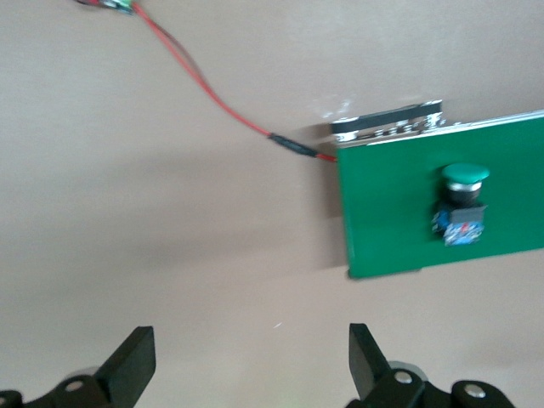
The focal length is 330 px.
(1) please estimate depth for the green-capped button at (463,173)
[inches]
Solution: 12.7 in
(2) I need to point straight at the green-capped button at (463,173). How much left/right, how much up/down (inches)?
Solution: Right 7.7 in, up 3.2 in
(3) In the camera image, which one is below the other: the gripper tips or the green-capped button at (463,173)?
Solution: The gripper tips
